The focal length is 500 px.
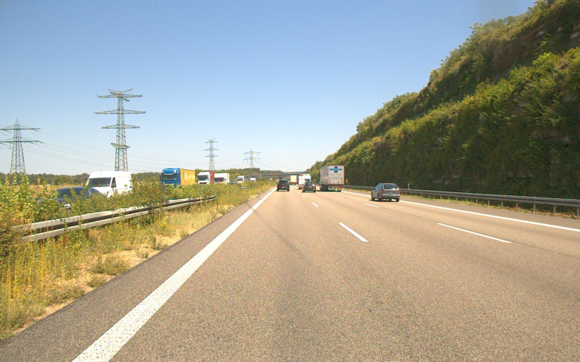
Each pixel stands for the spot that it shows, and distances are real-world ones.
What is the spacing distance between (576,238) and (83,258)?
41.2ft

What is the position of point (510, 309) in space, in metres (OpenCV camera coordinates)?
(2.69, 1.49, 6.06)

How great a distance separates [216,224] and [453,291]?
11.6m

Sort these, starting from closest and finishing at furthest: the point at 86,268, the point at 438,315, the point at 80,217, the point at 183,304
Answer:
1. the point at 438,315
2. the point at 183,304
3. the point at 86,268
4. the point at 80,217

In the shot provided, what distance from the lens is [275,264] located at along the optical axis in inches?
366

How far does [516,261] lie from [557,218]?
13.4 meters

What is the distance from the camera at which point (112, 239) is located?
36.0 feet

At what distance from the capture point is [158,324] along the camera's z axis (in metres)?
5.45

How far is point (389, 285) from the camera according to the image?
24.5 feet

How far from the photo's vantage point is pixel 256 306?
6189mm

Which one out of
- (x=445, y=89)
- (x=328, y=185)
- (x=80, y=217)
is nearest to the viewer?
(x=80, y=217)

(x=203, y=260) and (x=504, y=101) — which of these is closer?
(x=203, y=260)

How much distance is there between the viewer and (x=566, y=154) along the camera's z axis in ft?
94.1

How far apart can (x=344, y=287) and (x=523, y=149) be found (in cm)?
2926

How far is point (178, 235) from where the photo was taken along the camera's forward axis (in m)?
14.1

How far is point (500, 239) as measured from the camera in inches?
524

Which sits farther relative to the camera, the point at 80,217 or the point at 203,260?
the point at 80,217

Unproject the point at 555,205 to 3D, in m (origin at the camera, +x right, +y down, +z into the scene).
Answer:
(13.31, 1.17, 24.86)

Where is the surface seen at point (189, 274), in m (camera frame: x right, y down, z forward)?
(-1.64, 1.47, 8.20)

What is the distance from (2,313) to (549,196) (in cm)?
3048

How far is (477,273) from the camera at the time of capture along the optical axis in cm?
837

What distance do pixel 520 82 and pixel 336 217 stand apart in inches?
929

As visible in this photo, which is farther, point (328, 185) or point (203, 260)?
point (328, 185)
